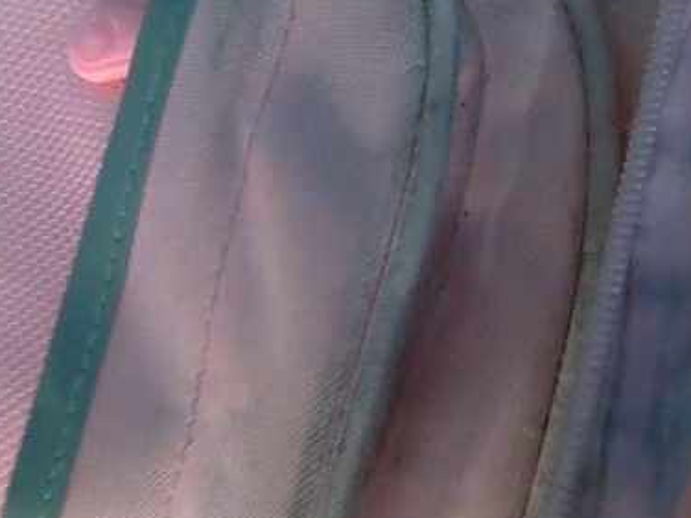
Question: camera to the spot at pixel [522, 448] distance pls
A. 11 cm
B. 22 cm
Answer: A

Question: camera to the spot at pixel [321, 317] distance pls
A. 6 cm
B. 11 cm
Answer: B

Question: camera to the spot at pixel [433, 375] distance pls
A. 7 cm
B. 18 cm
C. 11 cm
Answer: C

